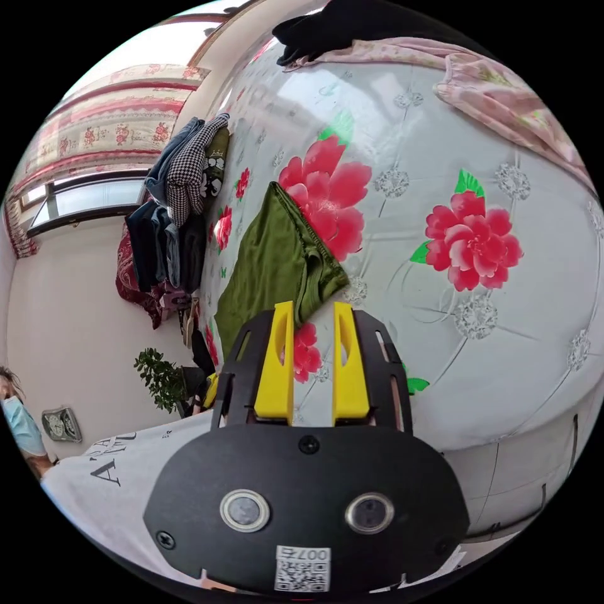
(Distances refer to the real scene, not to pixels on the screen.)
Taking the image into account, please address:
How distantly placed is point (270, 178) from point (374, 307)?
28.3cm

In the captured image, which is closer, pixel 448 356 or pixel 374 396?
pixel 374 396

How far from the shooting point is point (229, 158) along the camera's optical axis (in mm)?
428

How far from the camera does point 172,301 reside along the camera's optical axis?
1.059 meters

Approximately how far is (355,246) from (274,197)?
0.591 ft

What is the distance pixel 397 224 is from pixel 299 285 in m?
0.143

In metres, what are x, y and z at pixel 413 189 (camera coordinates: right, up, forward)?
(0.094, 0.102, 0.114)

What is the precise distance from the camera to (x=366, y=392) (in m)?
0.065

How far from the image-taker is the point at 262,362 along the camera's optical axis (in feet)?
0.257

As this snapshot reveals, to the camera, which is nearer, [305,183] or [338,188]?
[338,188]

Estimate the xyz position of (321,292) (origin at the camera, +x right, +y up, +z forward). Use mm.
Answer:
(20, 19, 203)

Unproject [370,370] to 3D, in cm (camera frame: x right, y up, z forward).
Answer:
(3.0, -2.7, 7.3)

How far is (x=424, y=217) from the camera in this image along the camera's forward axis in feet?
0.372

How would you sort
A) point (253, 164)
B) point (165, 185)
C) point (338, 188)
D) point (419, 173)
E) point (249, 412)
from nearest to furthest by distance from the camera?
point (249, 412) < point (419, 173) < point (338, 188) < point (253, 164) < point (165, 185)

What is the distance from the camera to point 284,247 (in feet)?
0.826

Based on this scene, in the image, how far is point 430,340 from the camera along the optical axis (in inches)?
4.86

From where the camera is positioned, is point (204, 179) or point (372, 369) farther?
point (204, 179)

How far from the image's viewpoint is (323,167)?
7.07 inches

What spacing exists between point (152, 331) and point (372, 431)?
1672mm

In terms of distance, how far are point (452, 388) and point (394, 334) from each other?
73 millimetres

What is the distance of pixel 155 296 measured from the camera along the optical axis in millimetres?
1069

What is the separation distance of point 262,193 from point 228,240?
0.650 ft

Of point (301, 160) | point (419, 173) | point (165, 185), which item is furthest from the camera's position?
point (165, 185)
